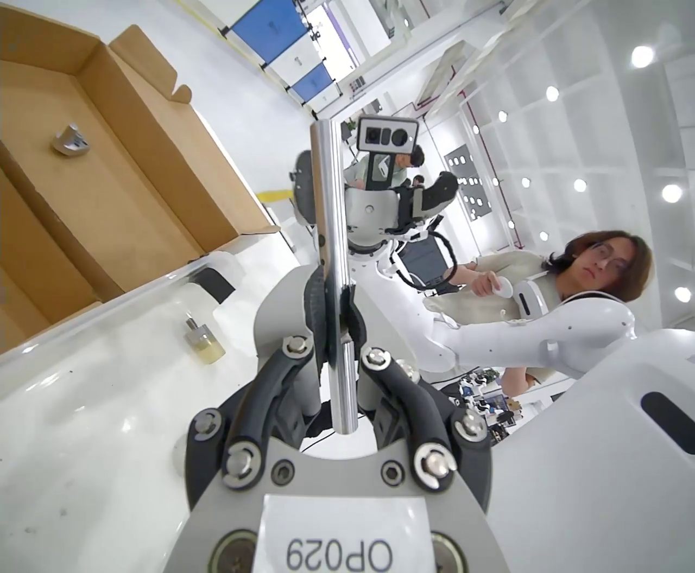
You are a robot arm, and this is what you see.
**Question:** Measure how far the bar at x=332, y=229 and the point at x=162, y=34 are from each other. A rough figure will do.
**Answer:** About 300 centimetres apart.

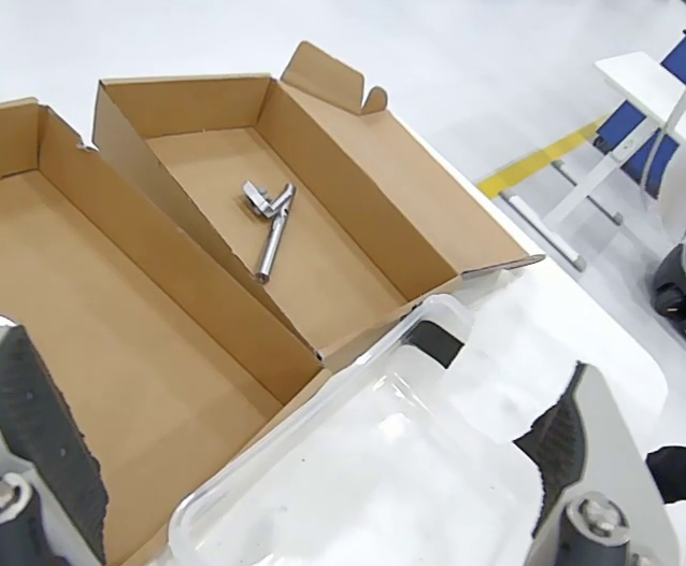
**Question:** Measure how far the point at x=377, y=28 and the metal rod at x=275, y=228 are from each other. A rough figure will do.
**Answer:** About 278 centimetres apart.

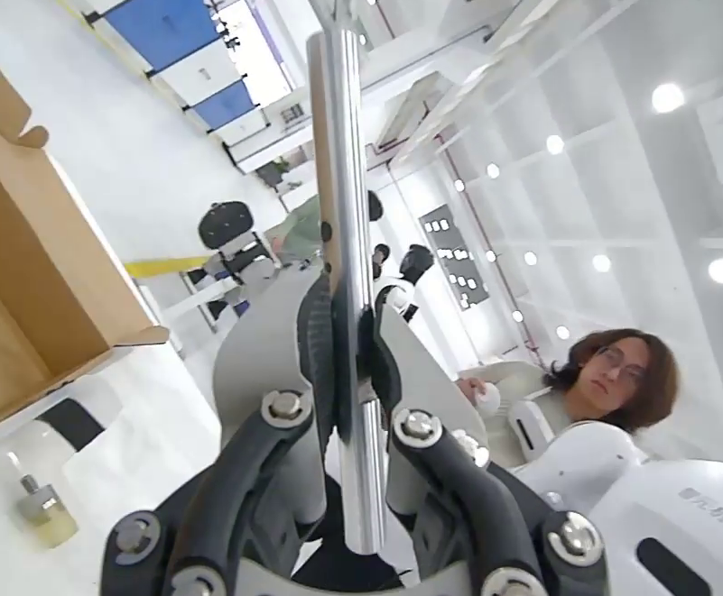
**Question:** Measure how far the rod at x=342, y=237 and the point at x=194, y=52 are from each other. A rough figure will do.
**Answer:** About 554 centimetres apart.

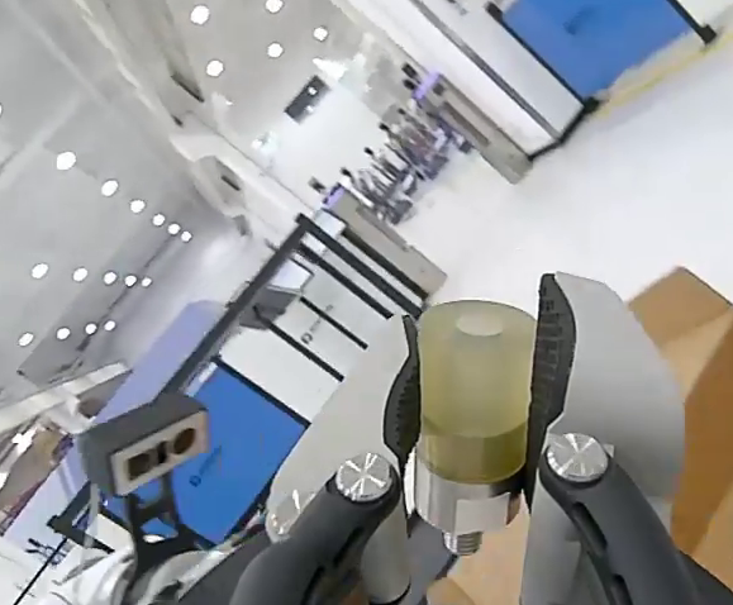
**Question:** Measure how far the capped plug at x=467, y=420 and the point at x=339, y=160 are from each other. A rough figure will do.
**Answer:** About 536 centimetres apart.

